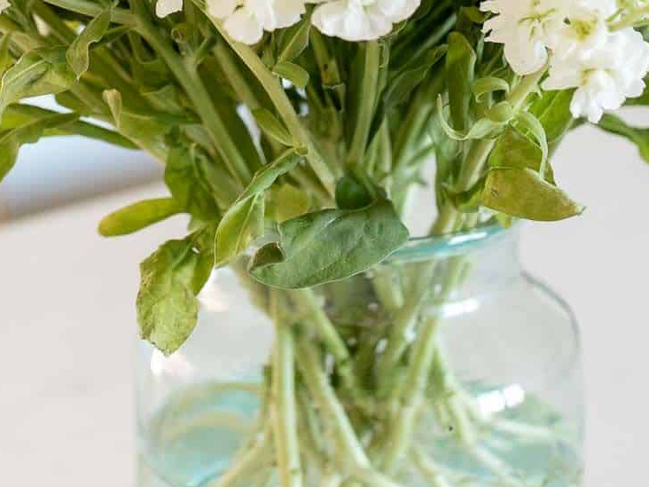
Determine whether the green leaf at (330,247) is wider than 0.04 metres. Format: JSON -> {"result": false}
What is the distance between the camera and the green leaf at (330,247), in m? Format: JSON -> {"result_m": 0.823}
